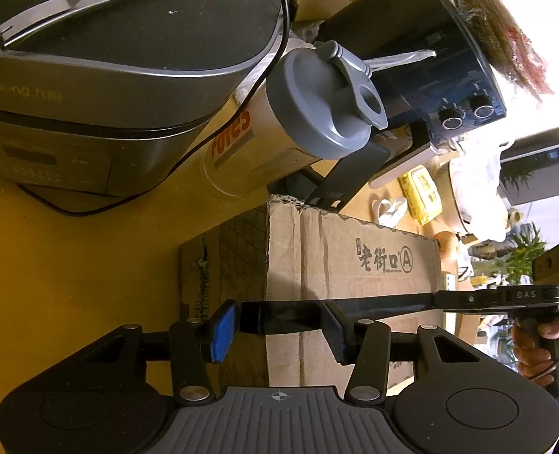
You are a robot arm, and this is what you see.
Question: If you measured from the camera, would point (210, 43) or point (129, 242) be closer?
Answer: point (210, 43)

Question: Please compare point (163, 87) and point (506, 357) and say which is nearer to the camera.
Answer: point (163, 87)

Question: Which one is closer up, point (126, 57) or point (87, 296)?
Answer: point (126, 57)

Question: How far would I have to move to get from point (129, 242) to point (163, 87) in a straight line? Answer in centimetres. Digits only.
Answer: 19.0

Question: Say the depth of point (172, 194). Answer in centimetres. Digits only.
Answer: 28.3

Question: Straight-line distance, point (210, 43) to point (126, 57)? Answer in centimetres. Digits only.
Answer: 3.9

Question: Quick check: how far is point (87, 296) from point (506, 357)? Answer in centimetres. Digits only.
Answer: 367.2

